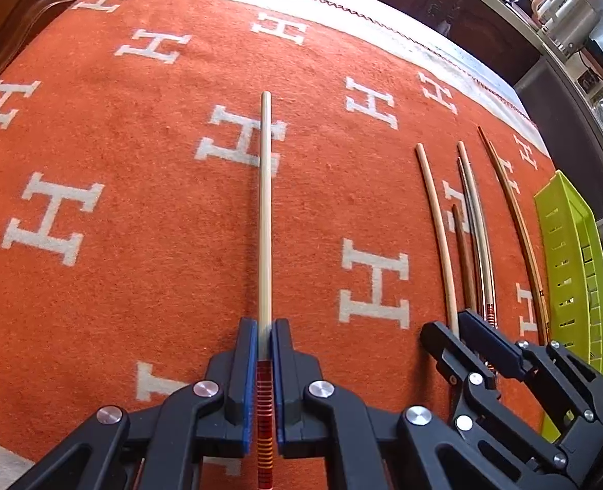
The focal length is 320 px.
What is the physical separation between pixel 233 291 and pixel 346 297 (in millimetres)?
58

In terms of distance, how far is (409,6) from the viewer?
0.690m

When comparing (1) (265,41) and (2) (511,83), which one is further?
(2) (511,83)

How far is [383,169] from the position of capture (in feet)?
0.680

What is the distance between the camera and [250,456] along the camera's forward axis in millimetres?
115

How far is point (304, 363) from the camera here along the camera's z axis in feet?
0.309

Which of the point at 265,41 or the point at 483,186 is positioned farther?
the point at 483,186

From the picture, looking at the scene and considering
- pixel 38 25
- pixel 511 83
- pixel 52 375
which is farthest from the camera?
pixel 511 83

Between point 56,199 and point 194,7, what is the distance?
0.217 meters

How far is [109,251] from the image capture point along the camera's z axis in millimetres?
126

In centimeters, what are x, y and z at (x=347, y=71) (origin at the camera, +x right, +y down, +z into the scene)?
(4.4, -14.9, 24.2)

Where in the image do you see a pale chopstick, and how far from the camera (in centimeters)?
[266, 206], 15.4 centimeters

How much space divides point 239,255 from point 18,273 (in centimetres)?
11.2

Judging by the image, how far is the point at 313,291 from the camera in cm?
15.6

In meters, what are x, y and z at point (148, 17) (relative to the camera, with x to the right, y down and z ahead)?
(-0.123, -0.195, 0.193)

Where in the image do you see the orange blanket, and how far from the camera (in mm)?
[109,278], 122 mm

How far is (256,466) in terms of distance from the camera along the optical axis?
4.51 inches

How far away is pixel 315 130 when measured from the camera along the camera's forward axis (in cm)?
19.8

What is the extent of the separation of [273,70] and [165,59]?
0.080 meters
